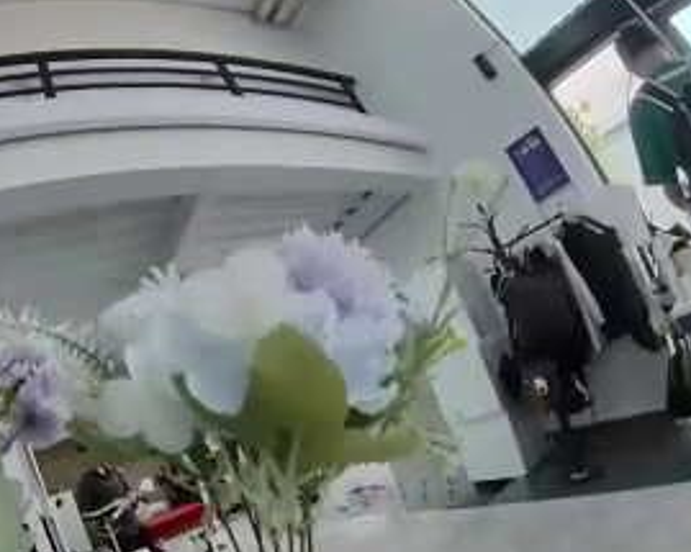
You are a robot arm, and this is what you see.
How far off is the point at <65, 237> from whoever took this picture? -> Approx. 7.3 feet.
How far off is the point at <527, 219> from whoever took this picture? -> Approx. 9.8 feet.
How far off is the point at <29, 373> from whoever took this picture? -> Approx. 0.5 feet.
